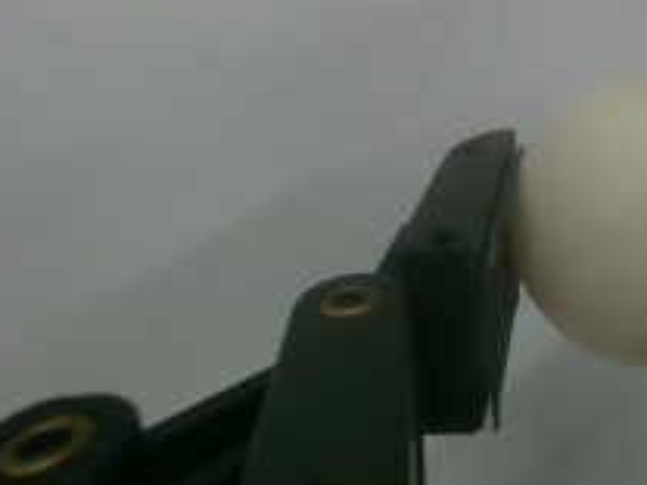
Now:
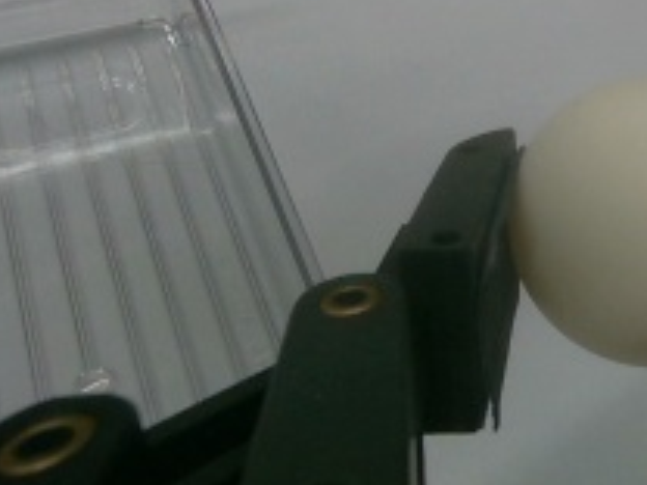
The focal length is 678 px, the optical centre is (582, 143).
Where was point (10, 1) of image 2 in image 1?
out of view
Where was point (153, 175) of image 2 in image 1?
out of view
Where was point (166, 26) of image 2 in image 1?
out of view
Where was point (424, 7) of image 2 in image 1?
out of view
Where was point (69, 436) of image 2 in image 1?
on the gripper
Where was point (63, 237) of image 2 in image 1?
out of view
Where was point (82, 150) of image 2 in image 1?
out of view
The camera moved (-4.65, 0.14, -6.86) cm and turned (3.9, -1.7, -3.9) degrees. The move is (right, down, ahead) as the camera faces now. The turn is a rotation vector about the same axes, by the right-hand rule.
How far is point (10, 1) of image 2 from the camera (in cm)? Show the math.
In image 1: out of view, so can't triangulate
Depth ≈ 22.7 cm
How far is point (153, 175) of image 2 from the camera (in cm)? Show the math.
In image 1: out of view, so can't triangulate
Depth ≈ 20.3 cm
